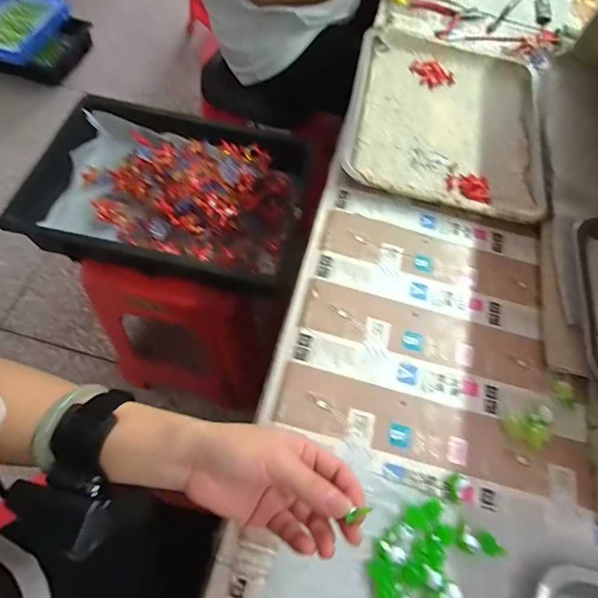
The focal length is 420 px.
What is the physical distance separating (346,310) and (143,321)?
0.890 m

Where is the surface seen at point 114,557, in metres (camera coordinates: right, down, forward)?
(-0.173, 0.244, 0.393)

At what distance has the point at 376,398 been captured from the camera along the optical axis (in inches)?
15.65

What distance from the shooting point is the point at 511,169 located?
0.544 metres

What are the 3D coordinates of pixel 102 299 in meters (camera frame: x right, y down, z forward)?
(-0.359, 0.002, 0.762)

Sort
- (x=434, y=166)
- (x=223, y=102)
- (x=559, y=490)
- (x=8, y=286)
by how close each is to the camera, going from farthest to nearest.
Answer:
(x=8, y=286) → (x=223, y=102) → (x=434, y=166) → (x=559, y=490)

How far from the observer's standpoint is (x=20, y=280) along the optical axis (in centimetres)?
126.7

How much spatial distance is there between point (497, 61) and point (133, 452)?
2.370 feet

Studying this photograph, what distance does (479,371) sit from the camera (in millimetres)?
422

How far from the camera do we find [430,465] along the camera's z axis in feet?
1.231

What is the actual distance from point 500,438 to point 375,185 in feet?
0.972

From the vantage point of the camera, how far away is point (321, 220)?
0.484m

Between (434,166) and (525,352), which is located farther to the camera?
(434,166)

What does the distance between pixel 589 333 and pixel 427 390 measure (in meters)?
0.178

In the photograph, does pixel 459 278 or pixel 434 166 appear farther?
pixel 434 166

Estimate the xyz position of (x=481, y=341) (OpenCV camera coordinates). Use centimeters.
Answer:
(19.0, 4.4, 43.5)

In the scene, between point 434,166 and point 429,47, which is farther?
point 429,47

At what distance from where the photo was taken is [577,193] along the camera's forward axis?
0.514 m

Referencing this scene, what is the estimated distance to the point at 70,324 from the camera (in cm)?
118.9

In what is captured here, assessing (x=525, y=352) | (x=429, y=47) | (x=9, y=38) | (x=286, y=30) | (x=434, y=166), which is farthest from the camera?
(x=9, y=38)

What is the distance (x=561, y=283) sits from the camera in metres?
0.463

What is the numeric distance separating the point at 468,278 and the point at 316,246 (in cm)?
17.6

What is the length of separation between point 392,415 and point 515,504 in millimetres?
127
